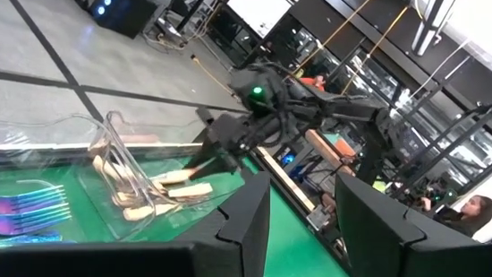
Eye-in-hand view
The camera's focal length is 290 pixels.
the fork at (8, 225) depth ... 28.7 centimetres.
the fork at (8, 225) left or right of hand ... Left.
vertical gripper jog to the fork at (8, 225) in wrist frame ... 12.8 centimetres down.
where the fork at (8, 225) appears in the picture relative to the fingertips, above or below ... Below.
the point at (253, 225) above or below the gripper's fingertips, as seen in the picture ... Below.
